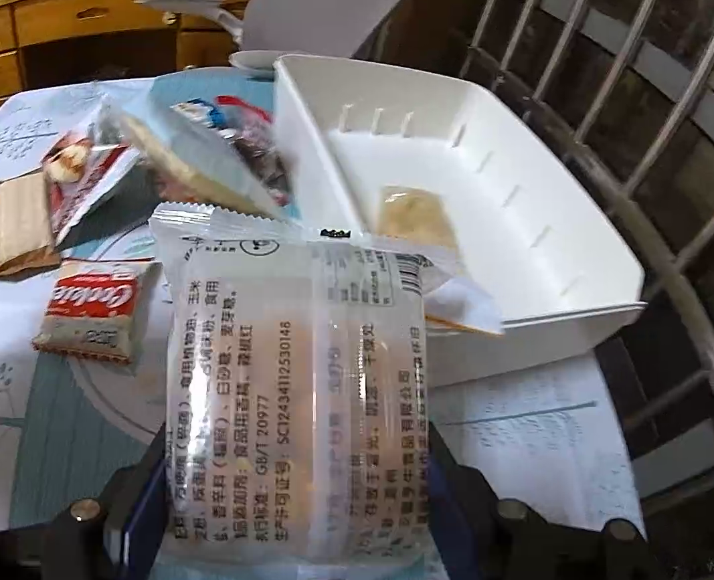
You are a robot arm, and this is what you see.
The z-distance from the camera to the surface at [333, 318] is 11.3 cm.
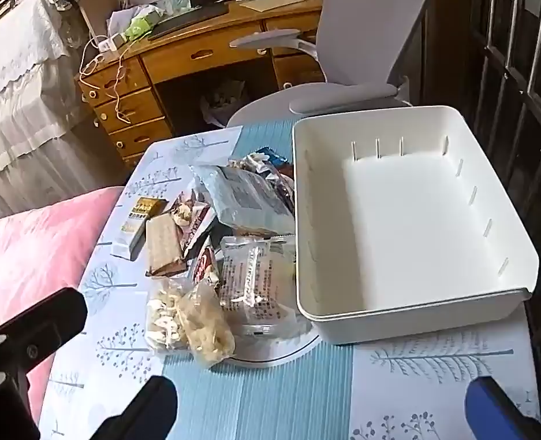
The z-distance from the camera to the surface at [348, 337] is 34.4 cm.
